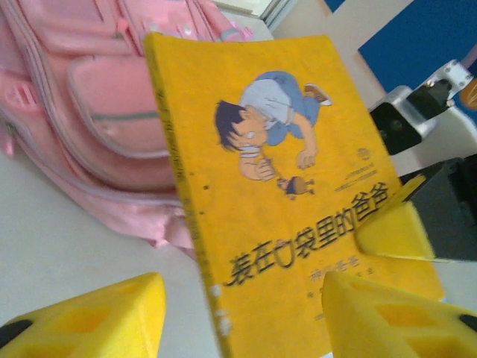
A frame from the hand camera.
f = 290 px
Q1. Side of the yellow book at (283, 186) with respect to the end effector: left or right?
A1. right

Q2. Please estimate how far the yellow book at (283, 186) lies ahead of the gripper tips along its pointing axis. [metres] Leave out the unit.
A2. 0.09

